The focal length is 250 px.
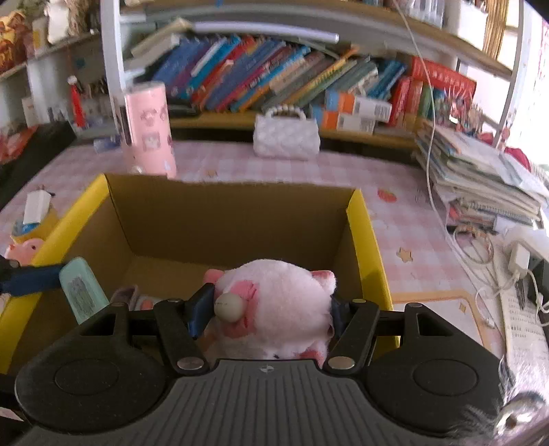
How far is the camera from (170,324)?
76mm

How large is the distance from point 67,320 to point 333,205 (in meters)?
0.247

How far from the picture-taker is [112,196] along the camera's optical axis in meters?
0.219

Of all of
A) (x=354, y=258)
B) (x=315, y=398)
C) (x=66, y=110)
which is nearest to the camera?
(x=315, y=398)

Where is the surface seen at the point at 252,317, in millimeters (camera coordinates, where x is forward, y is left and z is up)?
(98, 5, -35)

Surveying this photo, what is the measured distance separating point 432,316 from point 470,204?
0.420m

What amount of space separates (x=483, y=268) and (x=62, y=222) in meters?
0.515

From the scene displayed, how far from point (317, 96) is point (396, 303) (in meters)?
0.464

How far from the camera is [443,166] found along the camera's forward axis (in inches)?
13.53

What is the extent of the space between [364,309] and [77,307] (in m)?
0.150

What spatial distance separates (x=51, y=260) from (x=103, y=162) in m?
0.408

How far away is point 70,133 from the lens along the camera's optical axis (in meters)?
0.548

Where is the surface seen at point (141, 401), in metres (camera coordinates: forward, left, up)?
(0.041, 0.026, -0.037)

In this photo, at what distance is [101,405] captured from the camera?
1.43 inches

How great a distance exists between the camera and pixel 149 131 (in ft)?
1.071

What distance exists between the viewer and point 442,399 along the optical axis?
37 millimetres

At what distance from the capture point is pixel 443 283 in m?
0.270

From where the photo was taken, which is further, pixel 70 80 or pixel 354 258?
pixel 70 80

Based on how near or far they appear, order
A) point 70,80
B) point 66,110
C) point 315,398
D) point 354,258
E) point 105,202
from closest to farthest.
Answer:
point 315,398, point 354,258, point 105,202, point 70,80, point 66,110

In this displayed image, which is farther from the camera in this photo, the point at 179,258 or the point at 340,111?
the point at 340,111

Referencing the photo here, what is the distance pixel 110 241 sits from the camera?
0.221m

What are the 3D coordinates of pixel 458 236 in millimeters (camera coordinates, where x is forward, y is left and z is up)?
(333, -319, -14)

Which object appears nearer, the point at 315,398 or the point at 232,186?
the point at 315,398
